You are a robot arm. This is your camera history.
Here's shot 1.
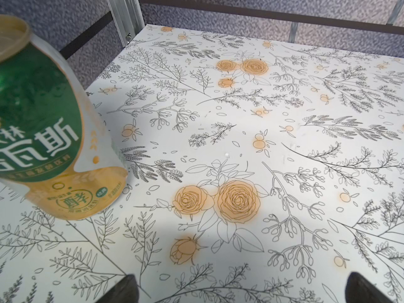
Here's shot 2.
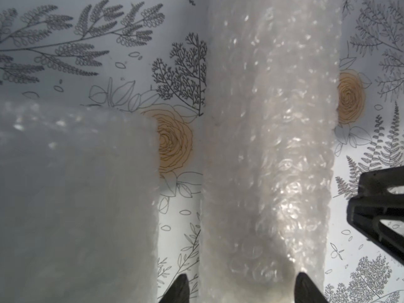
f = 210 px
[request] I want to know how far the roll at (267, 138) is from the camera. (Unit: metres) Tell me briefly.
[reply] Looks like 0.093 m.
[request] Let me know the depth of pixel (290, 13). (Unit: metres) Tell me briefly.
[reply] 0.087 m from the camera.
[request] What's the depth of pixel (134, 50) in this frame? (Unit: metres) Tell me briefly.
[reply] About 0.138 m from the camera.
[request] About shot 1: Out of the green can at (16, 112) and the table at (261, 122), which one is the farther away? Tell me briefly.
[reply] The table, by depth.
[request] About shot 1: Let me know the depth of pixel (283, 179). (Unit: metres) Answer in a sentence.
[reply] That's 0.187 m.
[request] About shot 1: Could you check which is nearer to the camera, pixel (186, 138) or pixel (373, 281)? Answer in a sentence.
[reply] Pixel (373, 281) is nearer the lens.
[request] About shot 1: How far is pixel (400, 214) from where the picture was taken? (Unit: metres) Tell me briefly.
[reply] Roughly 0.154 m from the viewpoint.
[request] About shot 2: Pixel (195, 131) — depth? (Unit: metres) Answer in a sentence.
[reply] The depth is 0.145 m.
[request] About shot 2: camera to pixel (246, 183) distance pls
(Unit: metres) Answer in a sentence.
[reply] The depth is 0.097 m.
